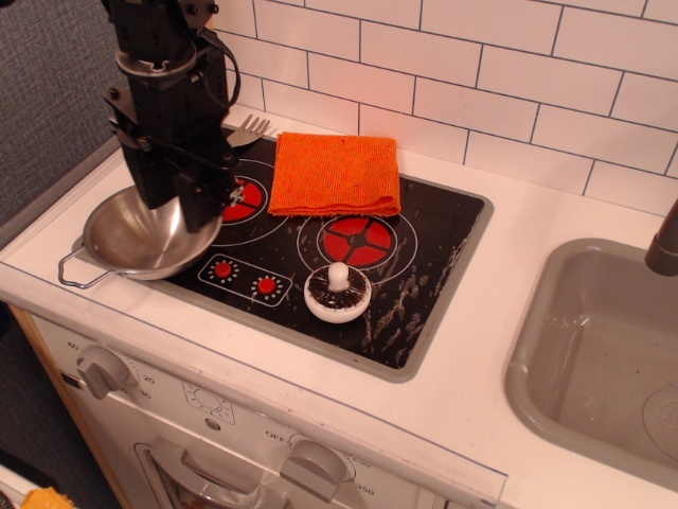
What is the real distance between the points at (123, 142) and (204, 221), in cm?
6.5
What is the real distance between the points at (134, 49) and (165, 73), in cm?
2.0
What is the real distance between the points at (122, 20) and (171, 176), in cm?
11.9
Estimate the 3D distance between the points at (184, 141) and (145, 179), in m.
0.056
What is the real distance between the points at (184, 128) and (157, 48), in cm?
5.0
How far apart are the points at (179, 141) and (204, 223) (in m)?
0.061
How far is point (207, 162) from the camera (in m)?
0.355
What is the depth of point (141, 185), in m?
0.393
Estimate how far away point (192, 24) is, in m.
0.314
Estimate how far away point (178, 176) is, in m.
0.356
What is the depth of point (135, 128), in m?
0.375
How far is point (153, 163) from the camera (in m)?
0.390
